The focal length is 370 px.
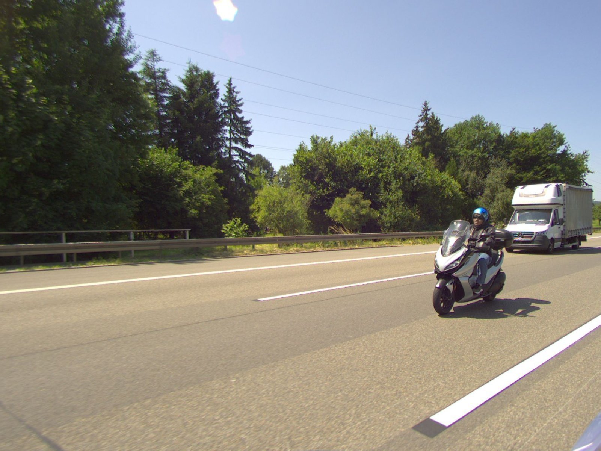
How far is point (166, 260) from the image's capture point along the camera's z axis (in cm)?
1366

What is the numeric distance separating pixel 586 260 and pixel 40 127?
66.9 ft

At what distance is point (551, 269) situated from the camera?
10.9 m

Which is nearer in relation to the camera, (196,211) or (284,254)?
(284,254)

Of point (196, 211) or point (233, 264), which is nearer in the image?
point (233, 264)

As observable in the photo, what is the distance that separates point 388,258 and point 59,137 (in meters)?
13.8

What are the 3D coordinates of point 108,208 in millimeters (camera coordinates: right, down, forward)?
(-7924, -702, 15865)

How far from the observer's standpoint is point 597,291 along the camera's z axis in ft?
24.7

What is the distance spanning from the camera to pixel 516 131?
5549cm

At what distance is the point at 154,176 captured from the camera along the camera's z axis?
25.1m

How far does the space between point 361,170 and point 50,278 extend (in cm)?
2219

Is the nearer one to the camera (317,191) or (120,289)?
(120,289)

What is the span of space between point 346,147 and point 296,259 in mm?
16016

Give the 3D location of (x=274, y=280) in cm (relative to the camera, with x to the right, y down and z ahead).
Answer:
(-65, 133, 941)

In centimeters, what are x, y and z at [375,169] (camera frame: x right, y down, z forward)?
(581, -420, 2872)

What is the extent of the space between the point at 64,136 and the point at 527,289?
52.7ft

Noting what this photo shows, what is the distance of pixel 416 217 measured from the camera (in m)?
27.8

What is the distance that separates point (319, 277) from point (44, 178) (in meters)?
12.9

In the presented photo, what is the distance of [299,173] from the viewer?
2887 cm

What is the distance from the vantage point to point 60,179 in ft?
50.8

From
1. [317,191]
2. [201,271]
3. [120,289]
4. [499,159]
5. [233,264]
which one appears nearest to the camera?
[120,289]

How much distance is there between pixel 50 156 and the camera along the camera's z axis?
1449 cm

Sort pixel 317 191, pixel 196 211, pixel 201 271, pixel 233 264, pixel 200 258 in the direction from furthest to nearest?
pixel 317 191 > pixel 196 211 > pixel 200 258 > pixel 233 264 > pixel 201 271
